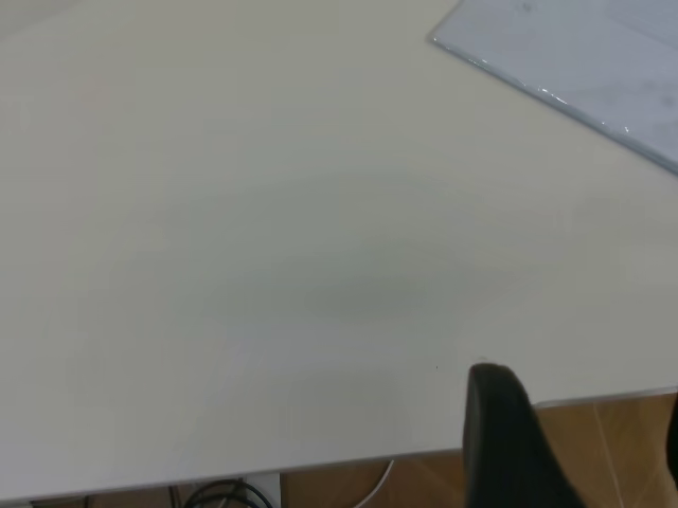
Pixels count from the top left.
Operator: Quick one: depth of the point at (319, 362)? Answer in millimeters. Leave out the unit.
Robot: 465
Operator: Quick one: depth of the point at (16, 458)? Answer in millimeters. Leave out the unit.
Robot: 445
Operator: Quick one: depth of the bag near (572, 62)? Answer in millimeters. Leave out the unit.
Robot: 575
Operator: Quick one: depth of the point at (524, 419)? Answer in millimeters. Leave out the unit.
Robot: 102
